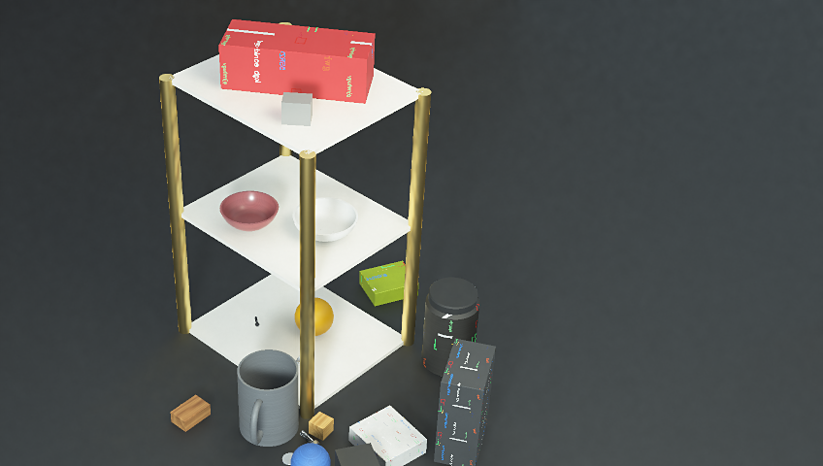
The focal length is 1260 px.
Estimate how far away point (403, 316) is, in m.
2.005
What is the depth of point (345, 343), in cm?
202.2
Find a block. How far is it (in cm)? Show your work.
Pixel: (296, 109)
Edges: (296, 93), (296, 124)
Span in pixels = 124 - 93 = 31 px
True span: about 4.1 cm
Distance from the camera = focal length * true span / span in pixels = 1260 * 4.1 / 31 = 166.6 cm
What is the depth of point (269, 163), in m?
2.016
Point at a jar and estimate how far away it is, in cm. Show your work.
Pixel: (447, 320)
Edges: (424, 325), (477, 329)
Span in pixels = sqrt((477 - 424)^2 + (329 - 325)^2) = 53 px
True span: about 8.0 cm
Distance from the camera = focal length * true span / span in pixels = 1260 * 8.0 / 53 = 190.2 cm
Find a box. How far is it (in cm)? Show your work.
Pixel: (297, 60)
Edges: (219, 53), (373, 69)
Span in pixels = sqrt((373 - 219)^2 + (69 - 53)^2) = 155 px
True span: about 20.9 cm
Distance from the camera = focal length * true span / span in pixels = 1260 * 20.9 / 155 = 169.9 cm
